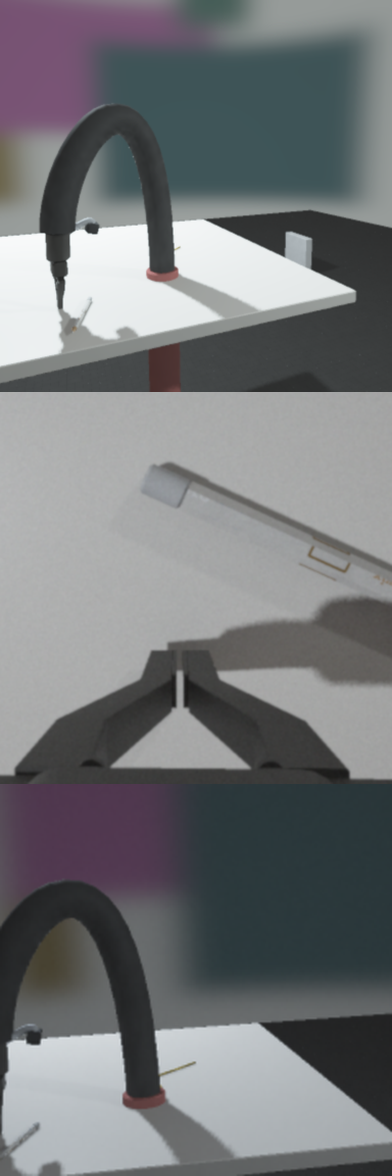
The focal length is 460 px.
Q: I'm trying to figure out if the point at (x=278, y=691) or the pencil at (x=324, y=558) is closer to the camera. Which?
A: The pencil at (x=324, y=558) is closer to the camera.
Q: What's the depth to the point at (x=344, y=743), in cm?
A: The camera is 18.4 cm from the point at (x=344, y=743).
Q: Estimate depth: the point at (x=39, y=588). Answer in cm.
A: 16.6 cm.
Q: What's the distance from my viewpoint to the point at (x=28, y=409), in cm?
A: About 14.8 cm.
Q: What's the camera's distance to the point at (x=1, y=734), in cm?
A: I'd say 18.2 cm.
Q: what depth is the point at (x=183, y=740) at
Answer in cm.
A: Somewhere near 18.3 cm.
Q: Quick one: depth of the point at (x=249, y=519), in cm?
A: The camera is 15.0 cm from the point at (x=249, y=519).
